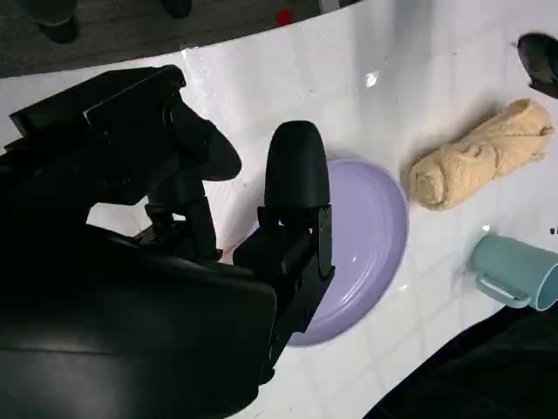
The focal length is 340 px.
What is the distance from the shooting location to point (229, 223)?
0.29 meters

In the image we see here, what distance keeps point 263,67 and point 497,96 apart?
0.31 meters

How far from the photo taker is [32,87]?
0.21 meters

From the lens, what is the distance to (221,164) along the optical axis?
4.94 inches

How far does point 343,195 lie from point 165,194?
25.0cm

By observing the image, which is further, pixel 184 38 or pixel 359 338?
pixel 184 38

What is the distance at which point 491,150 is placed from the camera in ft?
1.15

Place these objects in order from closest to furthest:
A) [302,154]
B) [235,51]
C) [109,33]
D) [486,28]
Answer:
[302,154] → [235,51] → [486,28] → [109,33]

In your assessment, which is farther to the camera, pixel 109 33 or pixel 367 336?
pixel 109 33

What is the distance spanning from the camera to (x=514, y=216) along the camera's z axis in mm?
517

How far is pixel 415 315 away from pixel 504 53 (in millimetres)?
348

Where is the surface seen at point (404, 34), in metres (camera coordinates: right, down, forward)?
(0.118, -0.169, 0.321)

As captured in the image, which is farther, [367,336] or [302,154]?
[367,336]

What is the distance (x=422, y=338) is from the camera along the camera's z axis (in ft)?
1.68

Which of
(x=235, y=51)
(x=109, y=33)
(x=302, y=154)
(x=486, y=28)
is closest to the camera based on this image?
(x=302, y=154)

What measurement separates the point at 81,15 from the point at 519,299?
3.365 ft

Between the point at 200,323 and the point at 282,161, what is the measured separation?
62 millimetres

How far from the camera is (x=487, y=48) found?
0.38 meters

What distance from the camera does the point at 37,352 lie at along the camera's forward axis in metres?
0.05

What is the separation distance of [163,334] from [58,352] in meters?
0.01

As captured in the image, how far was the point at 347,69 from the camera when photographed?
0.999 feet

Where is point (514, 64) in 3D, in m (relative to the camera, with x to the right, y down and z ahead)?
(0.281, -0.178, 0.403)

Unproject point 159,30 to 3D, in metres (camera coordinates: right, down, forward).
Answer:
(-0.301, -0.458, 0.851)
